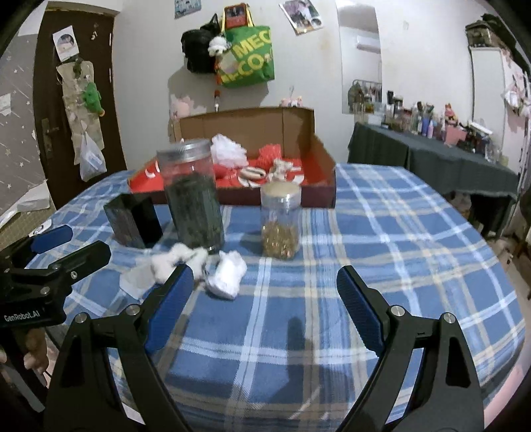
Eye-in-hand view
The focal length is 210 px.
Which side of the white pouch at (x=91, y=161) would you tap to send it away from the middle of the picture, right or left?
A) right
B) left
A)
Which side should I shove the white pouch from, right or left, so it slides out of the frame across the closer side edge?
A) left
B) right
B)
